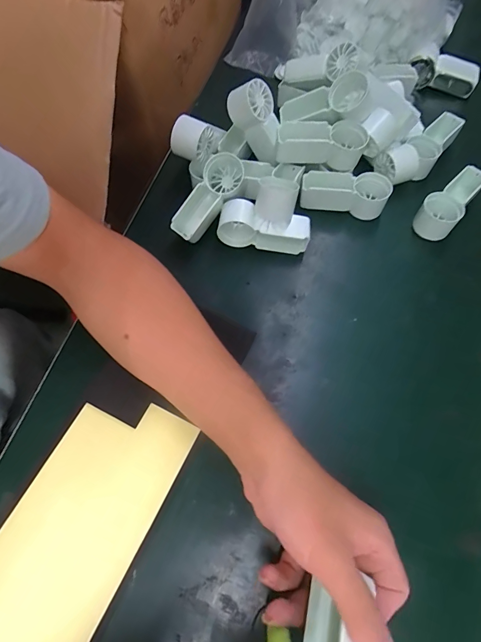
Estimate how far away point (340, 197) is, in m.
0.393
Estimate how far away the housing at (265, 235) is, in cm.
38.2
